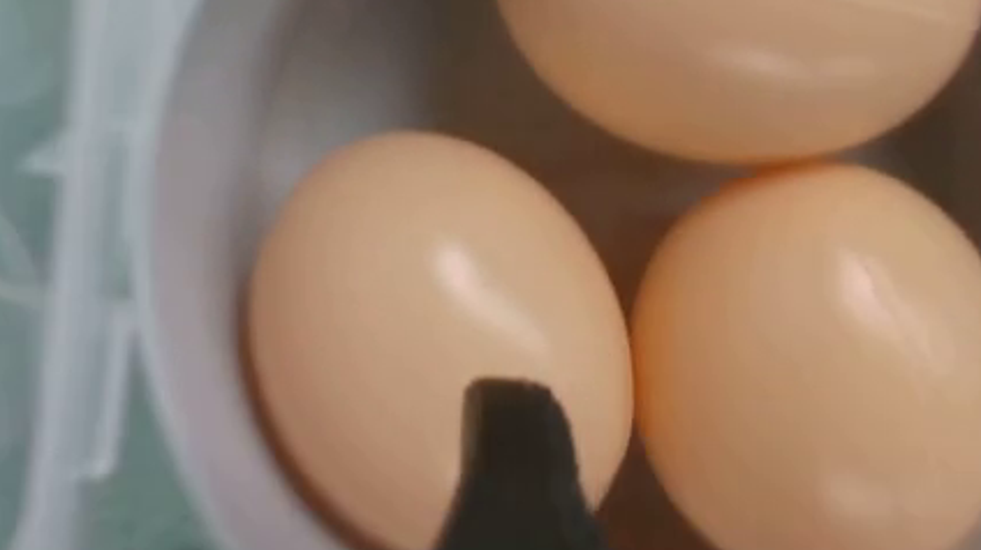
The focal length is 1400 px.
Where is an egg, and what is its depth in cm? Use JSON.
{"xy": [419, 271], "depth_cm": 15.2}
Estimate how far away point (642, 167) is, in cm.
18.1
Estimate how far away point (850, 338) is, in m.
0.148
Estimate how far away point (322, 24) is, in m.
0.168
